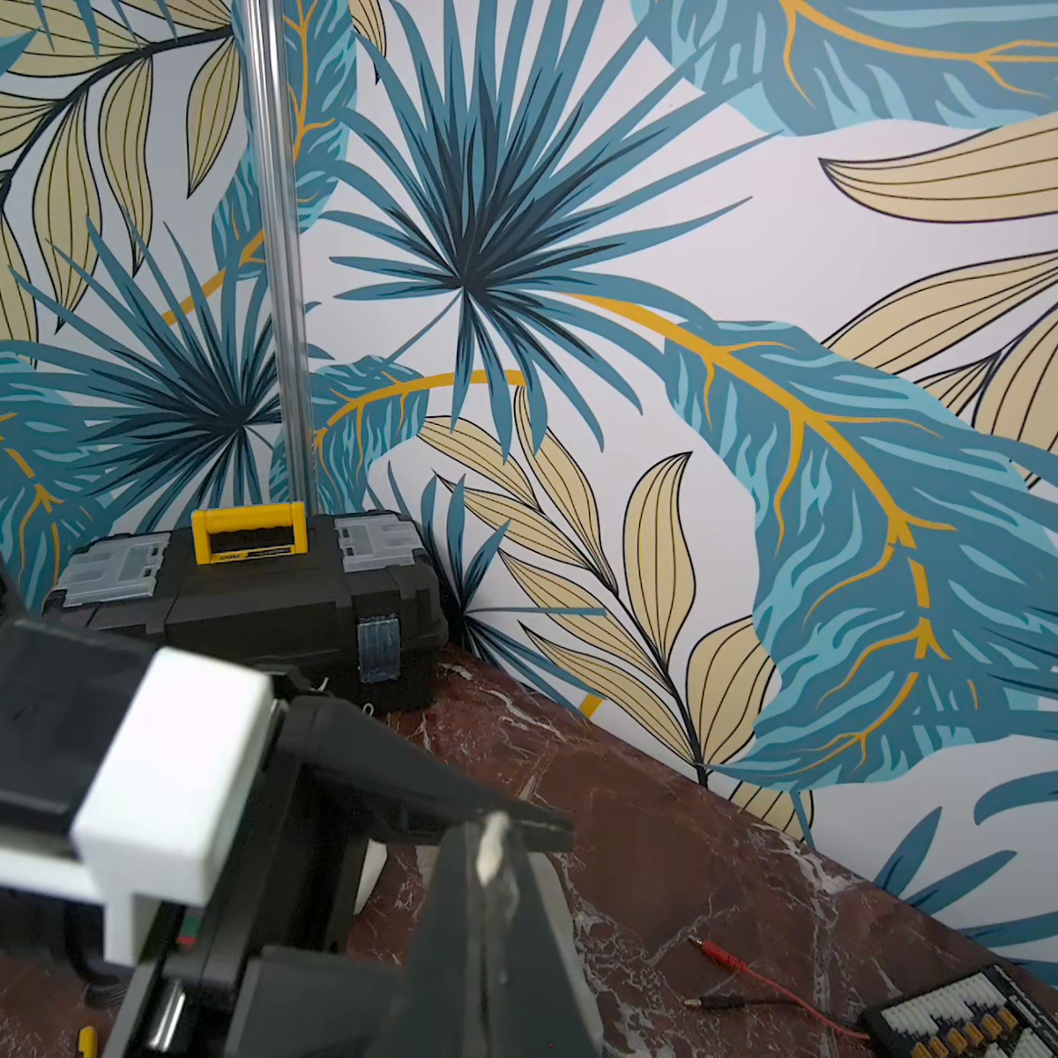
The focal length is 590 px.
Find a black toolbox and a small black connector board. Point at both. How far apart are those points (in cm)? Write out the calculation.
Black toolbox: at (331, 607), depth ≈ 64.3 cm
Small black connector board: at (978, 1016), depth ≈ 46.5 cm
Gap across the image ≈ 61.6 cm
Depth gap = 64.3 - 46.5 = 17.8 cm
Straight-line distance = √(gap across the image² + depth gap²) = √(61.6² + 17.8²) = 64.1 cm
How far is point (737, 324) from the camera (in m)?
0.529
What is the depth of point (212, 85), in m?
0.706
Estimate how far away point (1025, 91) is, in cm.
38.5
